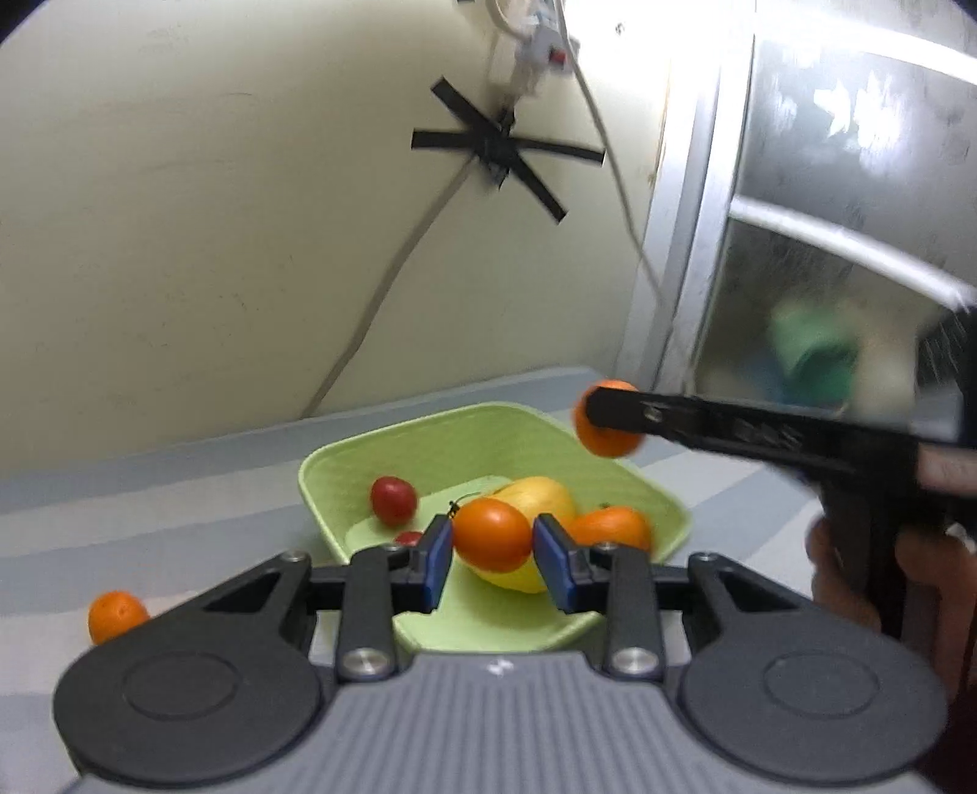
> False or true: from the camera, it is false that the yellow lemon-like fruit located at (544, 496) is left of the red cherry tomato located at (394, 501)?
true
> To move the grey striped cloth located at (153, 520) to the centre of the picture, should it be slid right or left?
right
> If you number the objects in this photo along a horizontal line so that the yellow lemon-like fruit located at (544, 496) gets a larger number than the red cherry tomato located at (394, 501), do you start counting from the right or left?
left
